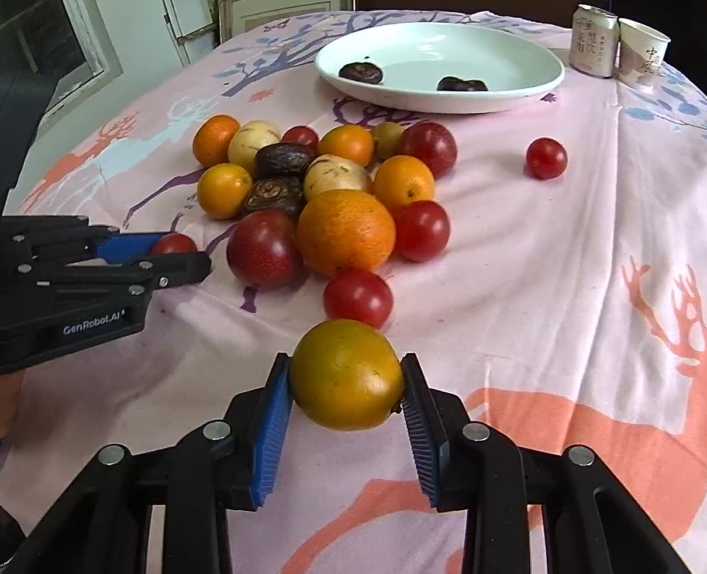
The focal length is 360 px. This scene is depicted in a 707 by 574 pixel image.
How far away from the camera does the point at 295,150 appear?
0.212m

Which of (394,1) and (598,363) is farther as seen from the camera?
(394,1)

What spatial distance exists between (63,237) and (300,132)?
174 millimetres

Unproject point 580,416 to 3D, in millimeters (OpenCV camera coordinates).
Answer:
(96, 56, 124)

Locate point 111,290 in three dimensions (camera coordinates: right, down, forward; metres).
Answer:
(-0.097, 0.002, 0.122)

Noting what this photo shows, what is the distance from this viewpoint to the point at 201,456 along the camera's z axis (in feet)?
0.215

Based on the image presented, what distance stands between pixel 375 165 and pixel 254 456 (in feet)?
0.680

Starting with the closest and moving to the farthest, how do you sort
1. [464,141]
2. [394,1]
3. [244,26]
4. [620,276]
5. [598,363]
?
[598,363] < [620,276] < [464,141] < [394,1] < [244,26]

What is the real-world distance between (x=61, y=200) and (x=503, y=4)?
1.242 m

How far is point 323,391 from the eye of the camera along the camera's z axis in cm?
10.3

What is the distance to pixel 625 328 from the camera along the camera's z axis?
142mm

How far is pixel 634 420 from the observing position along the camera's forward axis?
0.115 meters

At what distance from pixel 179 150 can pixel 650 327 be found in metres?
0.396

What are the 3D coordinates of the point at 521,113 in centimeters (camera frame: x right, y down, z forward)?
(14.8, -15.0, 26.5)

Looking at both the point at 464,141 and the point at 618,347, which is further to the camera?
the point at 464,141

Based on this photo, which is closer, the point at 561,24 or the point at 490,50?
the point at 490,50

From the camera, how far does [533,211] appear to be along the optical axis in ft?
0.646

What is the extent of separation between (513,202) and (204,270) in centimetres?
19.0

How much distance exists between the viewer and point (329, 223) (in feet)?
0.514

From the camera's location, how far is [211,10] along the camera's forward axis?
1.147 meters

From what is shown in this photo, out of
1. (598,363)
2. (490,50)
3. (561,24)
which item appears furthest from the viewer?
(561,24)

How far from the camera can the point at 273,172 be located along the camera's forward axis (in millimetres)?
213

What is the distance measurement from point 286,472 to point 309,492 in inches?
0.50
